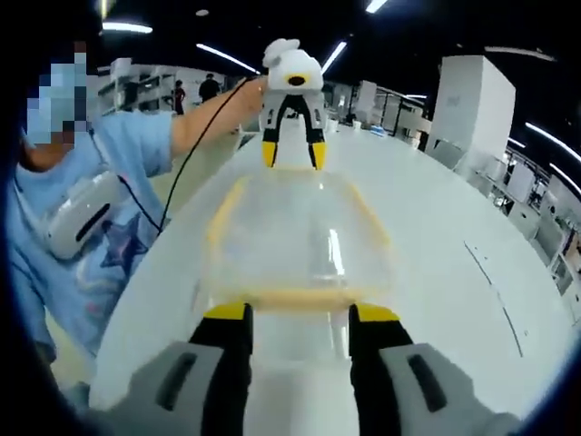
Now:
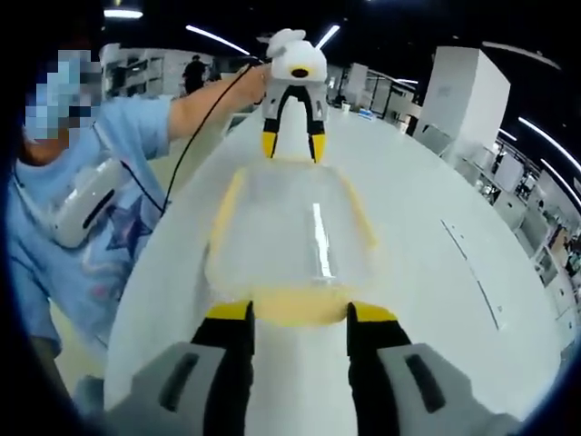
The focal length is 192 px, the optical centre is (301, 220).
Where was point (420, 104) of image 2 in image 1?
[430, 118]
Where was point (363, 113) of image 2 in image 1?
[374, 130]
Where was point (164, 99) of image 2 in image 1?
[166, 114]
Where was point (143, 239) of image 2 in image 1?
[139, 257]
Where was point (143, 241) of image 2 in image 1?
[139, 258]
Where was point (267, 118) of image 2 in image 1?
[266, 128]
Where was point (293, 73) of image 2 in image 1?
[289, 81]
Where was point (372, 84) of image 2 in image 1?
[382, 102]
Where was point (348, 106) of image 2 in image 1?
[359, 124]
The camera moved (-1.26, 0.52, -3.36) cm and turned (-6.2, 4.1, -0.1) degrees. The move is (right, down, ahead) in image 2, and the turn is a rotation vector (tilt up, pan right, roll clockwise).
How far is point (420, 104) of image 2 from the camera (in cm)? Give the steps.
Match in image 1: (430, 118)
Lens distortion: too large to triangulate
Depth: about 249.1 cm
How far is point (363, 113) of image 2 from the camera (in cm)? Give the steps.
Match in image 1: (374, 130)
Lens distortion: too large to triangulate
Depth: about 136.6 cm
